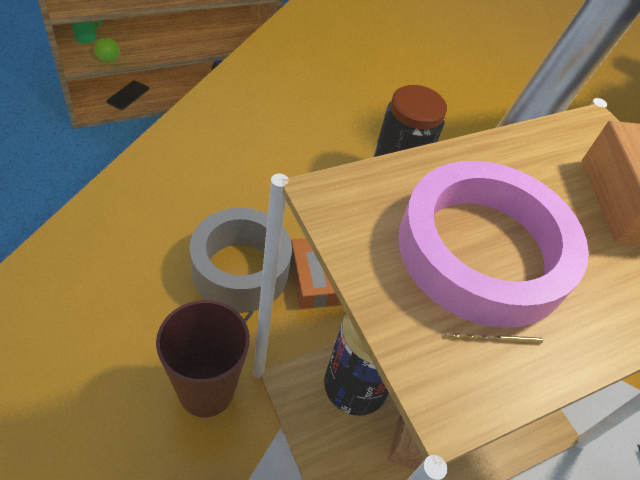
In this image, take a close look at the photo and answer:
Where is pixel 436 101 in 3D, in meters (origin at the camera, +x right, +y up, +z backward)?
(0.133, 0.158, -0.658)

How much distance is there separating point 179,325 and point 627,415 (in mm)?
409

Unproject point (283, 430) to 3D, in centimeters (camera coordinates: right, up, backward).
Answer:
(-3.5, -18.3, -55.3)

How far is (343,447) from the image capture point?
54.9 centimetres

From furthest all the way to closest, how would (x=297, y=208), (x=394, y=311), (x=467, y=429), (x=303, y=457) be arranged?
(x=303, y=457)
(x=297, y=208)
(x=394, y=311)
(x=467, y=429)

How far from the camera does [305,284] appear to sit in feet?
2.068

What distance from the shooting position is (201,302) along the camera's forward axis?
0.508 metres

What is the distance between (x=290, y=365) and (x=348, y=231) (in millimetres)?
284

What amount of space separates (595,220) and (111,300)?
0.477m

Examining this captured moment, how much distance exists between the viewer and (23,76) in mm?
2045

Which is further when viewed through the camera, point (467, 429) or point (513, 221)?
point (513, 221)

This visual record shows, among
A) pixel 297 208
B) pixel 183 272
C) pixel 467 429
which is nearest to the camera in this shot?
pixel 467 429

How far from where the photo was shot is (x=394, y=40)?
39.05 inches

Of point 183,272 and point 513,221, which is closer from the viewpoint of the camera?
point 513,221

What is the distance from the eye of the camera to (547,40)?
41.62 inches

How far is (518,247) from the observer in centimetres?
35.6

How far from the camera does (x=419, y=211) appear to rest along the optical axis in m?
0.331

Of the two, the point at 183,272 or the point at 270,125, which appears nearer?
the point at 183,272

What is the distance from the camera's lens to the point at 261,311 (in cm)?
48.4

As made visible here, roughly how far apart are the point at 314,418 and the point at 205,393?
0.125 metres

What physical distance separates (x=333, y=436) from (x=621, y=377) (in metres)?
0.308

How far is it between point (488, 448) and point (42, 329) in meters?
0.464

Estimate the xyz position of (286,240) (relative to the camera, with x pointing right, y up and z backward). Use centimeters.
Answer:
(-3.7, -0.1, -63.9)
